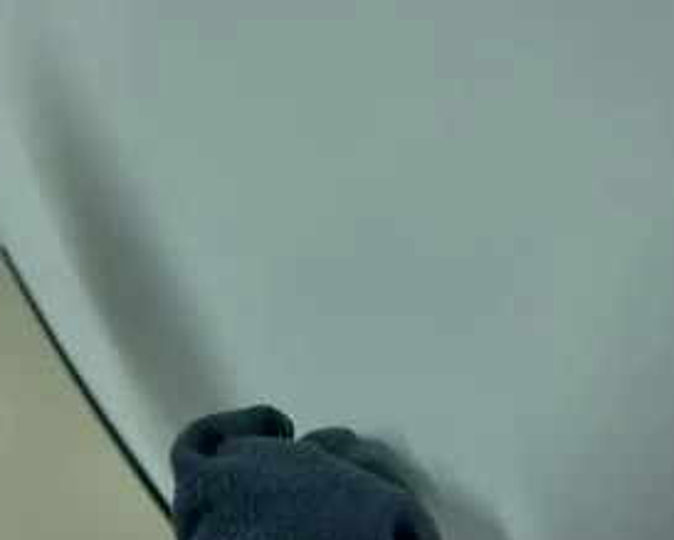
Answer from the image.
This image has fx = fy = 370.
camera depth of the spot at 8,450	0.592 meters
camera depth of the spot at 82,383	0.770 meters
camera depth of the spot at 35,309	0.834 meters
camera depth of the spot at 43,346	0.781 meters
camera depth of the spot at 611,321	0.090 meters
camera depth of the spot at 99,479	0.653 meters
